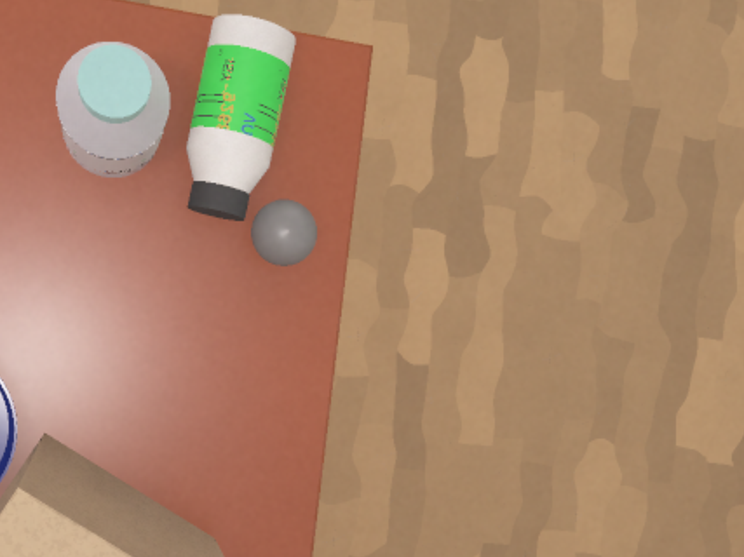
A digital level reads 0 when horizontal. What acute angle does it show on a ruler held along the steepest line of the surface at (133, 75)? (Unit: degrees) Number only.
0
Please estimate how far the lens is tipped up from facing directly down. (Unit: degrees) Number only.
16
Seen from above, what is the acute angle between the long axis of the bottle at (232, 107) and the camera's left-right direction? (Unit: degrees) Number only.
78
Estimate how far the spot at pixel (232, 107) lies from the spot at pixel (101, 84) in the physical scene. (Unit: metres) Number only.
0.09
